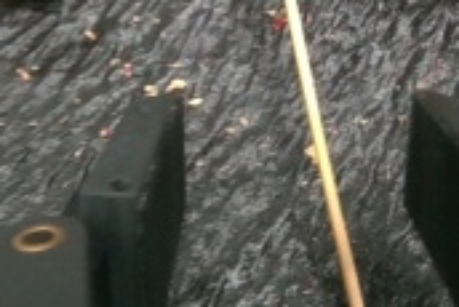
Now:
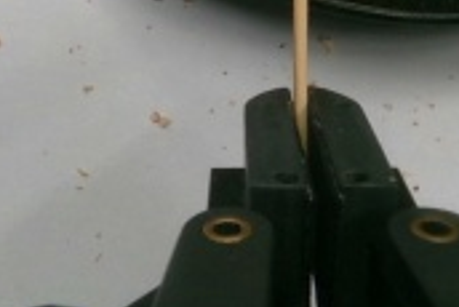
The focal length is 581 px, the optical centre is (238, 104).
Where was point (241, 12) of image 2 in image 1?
hidden
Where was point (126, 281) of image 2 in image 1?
out of view
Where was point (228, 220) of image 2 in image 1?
on the gripper
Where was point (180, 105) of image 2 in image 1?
out of view
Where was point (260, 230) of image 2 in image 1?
on the gripper
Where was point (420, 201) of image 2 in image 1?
out of view
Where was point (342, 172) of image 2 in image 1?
on the gripper
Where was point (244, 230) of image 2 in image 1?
on the gripper
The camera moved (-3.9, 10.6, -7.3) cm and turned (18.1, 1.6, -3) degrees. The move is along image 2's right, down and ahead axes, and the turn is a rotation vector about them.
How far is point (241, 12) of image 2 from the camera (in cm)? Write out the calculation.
Same point in image 1: hidden, so can't triangulate
Depth: about 18.2 cm
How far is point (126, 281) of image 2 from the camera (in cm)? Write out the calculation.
Same point in image 1: out of view, so can't triangulate
Depth: about 12.9 cm
